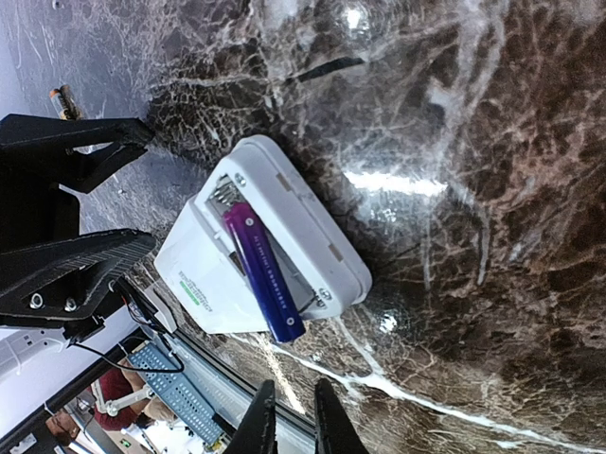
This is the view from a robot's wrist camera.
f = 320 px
(1) What's the distance from my viewpoint to the spot at pixel (x=532, y=414), in meters?
Solution: 0.071 metres
(2) Does the camera see the spot at pixel (x=191, y=258) at a greater distance than the spot at pixel (x=466, y=159)? True or false?
Solution: true
(3) Could you check which is nearer to the camera, the spot at pixel (x=151, y=246) or the spot at pixel (x=412, y=72)?
Solution: the spot at pixel (x=412, y=72)
(4) Estimate, in the real 3D scene, the distance from the spot at pixel (x=140, y=289) to the spot at pixel (x=151, y=246). Measure in meters.
Solution: 0.335 metres
(5) Depth comparison between the spot at pixel (x=72, y=236) and the spot at pixel (x=140, y=289): which is farther?
Solution: the spot at pixel (x=140, y=289)
